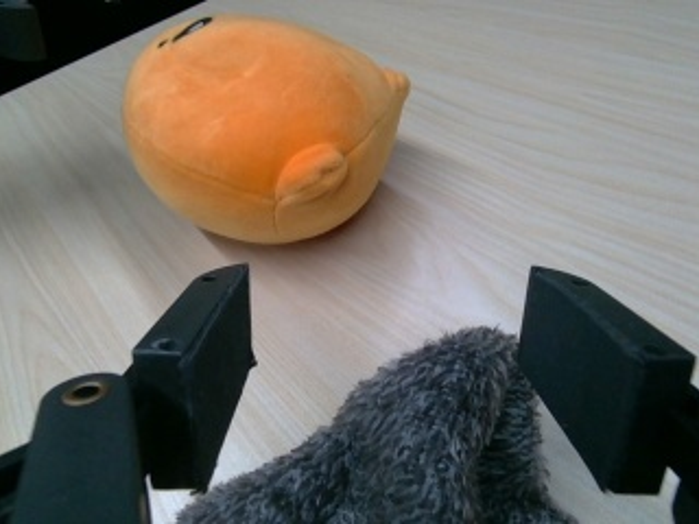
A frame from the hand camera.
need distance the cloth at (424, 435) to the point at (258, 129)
0.146 meters.
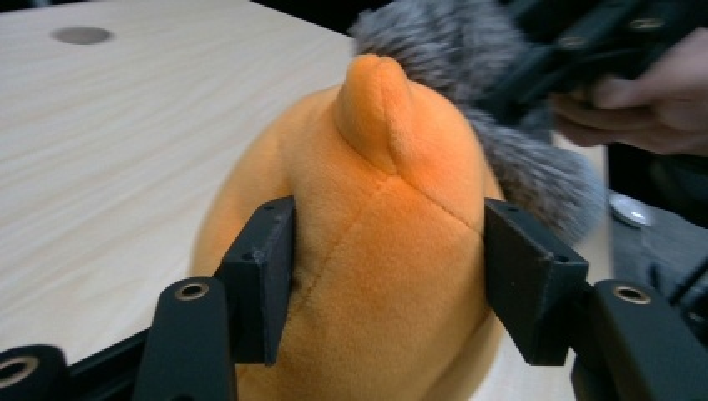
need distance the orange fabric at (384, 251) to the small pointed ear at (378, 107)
0.033 meters.
